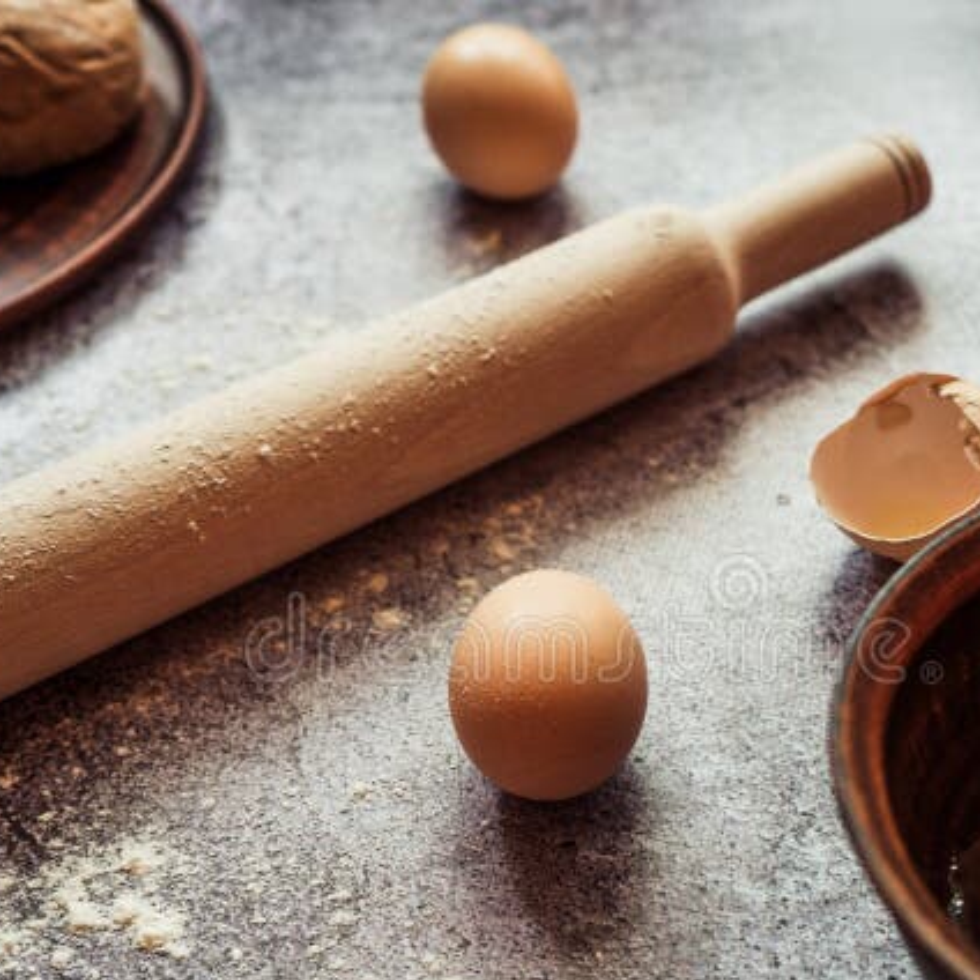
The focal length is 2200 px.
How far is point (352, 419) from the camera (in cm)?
53.0
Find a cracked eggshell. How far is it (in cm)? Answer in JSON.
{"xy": [916, 463], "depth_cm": 52.3}
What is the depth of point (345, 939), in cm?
46.7
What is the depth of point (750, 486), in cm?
56.0
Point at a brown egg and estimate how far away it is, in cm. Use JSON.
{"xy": [548, 685], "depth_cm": 46.0}
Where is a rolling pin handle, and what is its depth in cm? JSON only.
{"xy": [821, 211], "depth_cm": 59.1}
